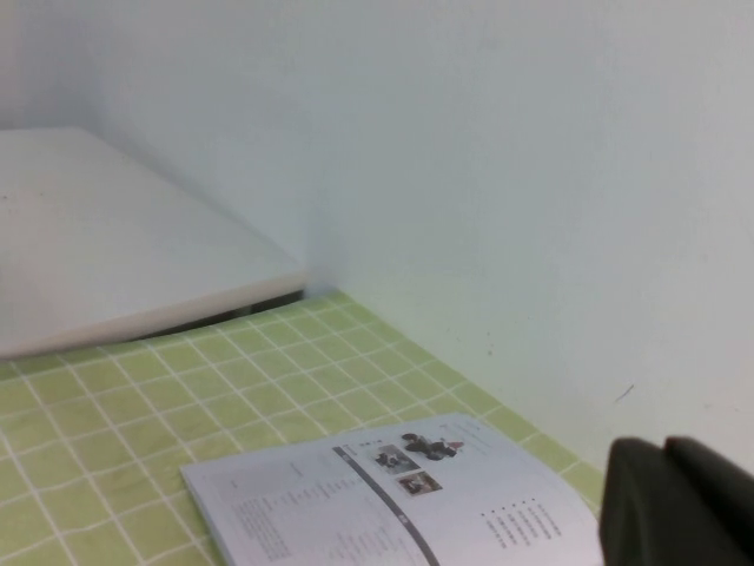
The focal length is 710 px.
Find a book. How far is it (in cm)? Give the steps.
Position in the image: (401, 507)
Endpoints: (189, 489), (574, 489)
Size in pixels = 574 - 189 = 385 px
Actual size: about 31.5 cm
Distance from the camera = focal length * actual size / size in pixels = 710 * 31.5 / 385 = 58.1 cm
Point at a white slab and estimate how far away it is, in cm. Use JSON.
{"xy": [107, 247], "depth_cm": 91.4}
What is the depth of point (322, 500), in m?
0.56
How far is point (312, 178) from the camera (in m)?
0.91
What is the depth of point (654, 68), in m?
0.57
